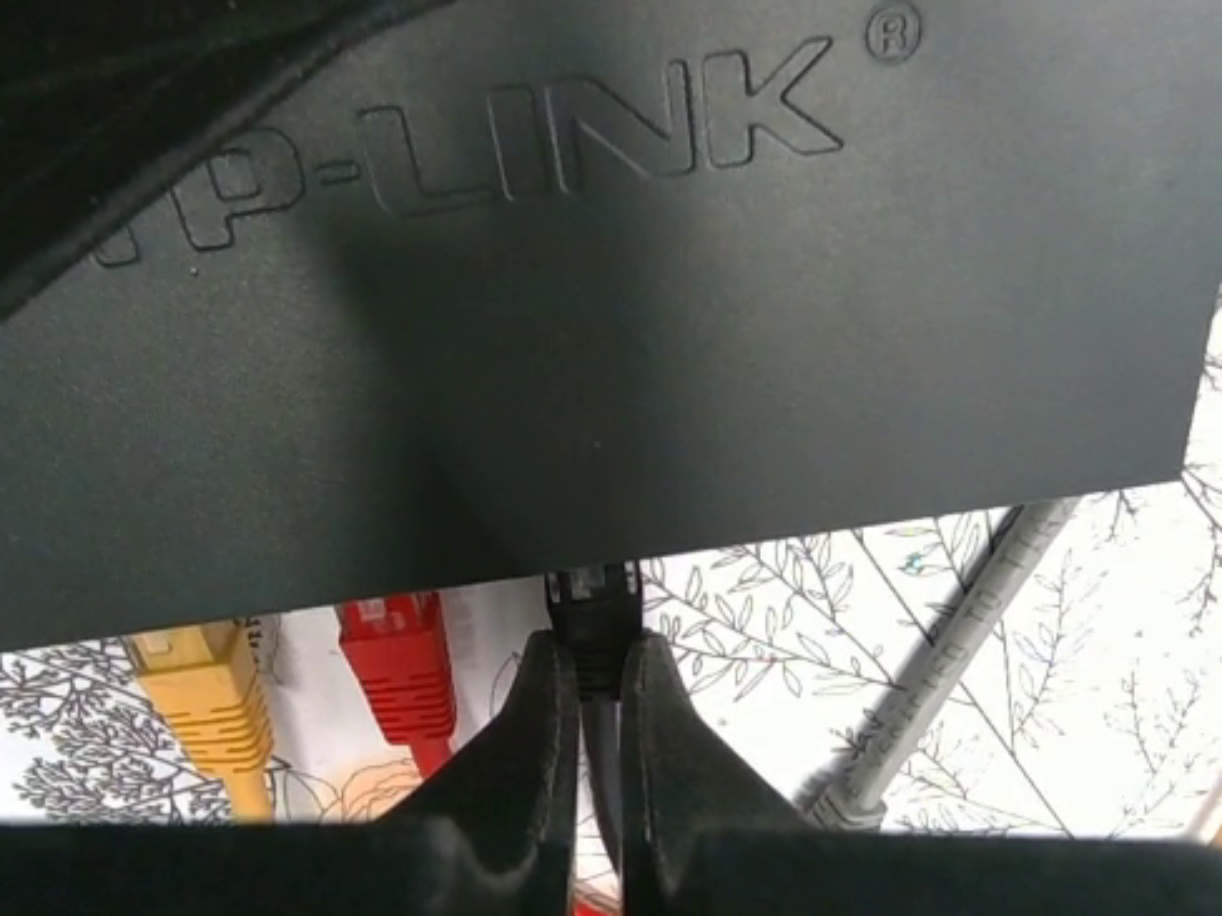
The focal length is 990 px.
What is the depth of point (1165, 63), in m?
0.093
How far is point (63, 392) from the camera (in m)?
0.103
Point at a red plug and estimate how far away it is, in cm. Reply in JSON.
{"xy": [392, 641], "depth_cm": 13.8}
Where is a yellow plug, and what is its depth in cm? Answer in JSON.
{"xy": [196, 668], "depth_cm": 13.6}
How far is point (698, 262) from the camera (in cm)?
10.0
